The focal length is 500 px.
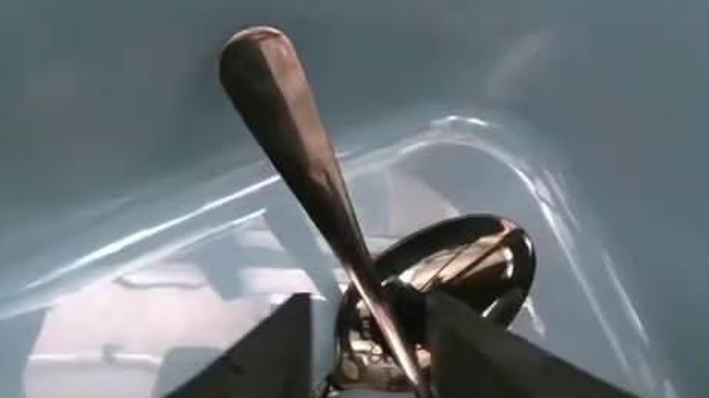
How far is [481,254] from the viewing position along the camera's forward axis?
126 mm

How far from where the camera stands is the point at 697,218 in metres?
0.135

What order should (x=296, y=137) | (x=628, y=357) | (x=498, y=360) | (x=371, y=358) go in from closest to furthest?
(x=498, y=360) < (x=296, y=137) < (x=371, y=358) < (x=628, y=357)

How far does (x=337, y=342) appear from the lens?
129mm

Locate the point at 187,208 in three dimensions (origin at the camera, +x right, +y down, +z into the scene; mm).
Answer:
(-46, 3, 134)

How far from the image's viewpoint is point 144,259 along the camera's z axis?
5.14 inches

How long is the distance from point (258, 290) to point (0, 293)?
0.066 metres

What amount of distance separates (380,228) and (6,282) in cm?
9.8

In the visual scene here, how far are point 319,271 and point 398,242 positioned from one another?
23 mm

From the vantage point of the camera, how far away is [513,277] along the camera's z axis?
0.413ft

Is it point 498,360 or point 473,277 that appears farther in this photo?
point 473,277

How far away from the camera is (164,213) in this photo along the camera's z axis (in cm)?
13.3

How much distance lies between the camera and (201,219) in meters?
0.135

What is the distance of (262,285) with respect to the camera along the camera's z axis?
0.133 meters

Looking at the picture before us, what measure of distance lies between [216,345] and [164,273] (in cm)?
2.4

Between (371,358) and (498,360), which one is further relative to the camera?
(371,358)

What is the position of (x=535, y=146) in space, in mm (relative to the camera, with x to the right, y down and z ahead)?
(53, -15, 152)

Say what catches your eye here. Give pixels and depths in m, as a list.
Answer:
- dark-handled spoon [296, 132]: 0.101 m
